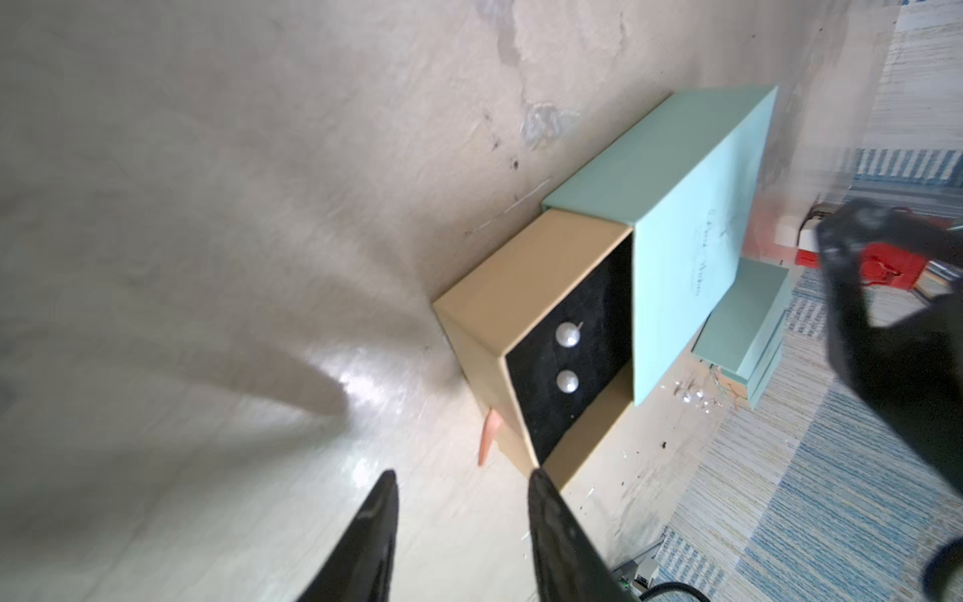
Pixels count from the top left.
sideways and vertical correction to aim the gripper at the drawer located at <500, 291>?
A: right by 10 mm and down by 45 mm B: right by 10 mm and up by 45 mm
Answer: B: right by 10 mm and up by 45 mm
Aligning with the mint sleeve located at <692, 208>. Lateral correction? Vertical correction?
A: left by 78 mm and up by 60 mm B: right by 78 mm and down by 60 mm C: left by 78 mm and down by 60 mm D: right by 78 mm and up by 60 mm
Answer: D: right by 78 mm and up by 60 mm
Compute the displacement from the fingertips to the earrings located at <567, 335> in the end-effector frame.
A: left by 36 mm, down by 22 mm and forward by 37 mm B: right by 36 mm, up by 22 mm and forward by 37 mm C: left by 36 mm, up by 22 mm and forward by 37 mm D: right by 36 mm, down by 22 mm and forward by 37 mm
Answer: B: right by 36 mm, up by 22 mm and forward by 37 mm
fingertips to the drawer located at <500, 291>, forward component along the gripper's pointing direction only in mm?
Answer: 23 mm
Approach-axis distance from fingertips to the mint sleeve located at <692, 208>, please.
A: 94 mm B: 52 mm
Answer: B: 52 mm
